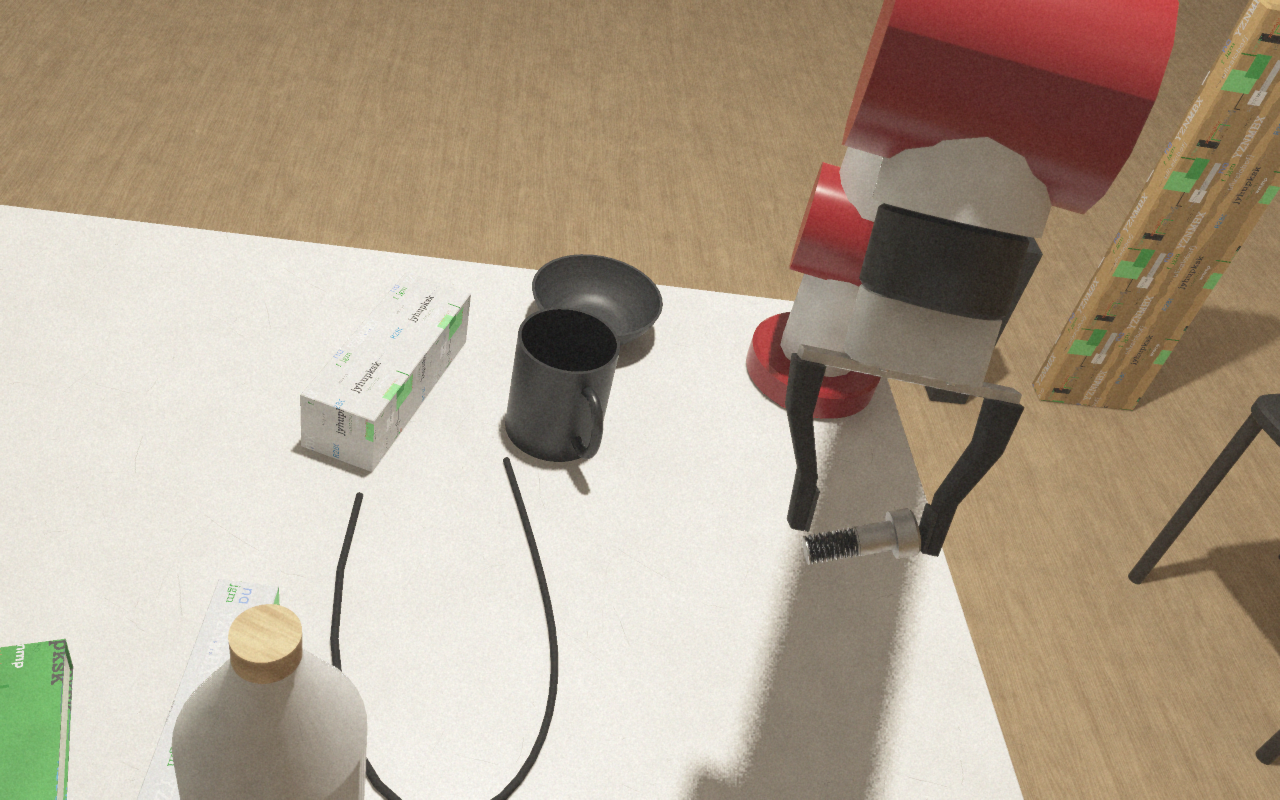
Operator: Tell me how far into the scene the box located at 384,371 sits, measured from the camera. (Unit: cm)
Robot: Around 97 centimeters.
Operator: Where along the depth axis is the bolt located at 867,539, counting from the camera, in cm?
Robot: 57 centimeters or so.
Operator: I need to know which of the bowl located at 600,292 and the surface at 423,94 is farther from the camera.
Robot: That would be the surface at 423,94.
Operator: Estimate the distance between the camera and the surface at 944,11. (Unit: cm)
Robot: Somewhere near 46 centimeters.
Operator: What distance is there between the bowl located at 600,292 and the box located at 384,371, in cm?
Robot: Somewhere around 31 centimeters.
